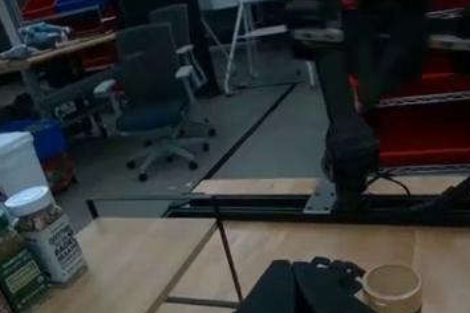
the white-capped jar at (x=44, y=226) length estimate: 110mm
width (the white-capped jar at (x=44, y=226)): 48mm
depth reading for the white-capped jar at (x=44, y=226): 445mm
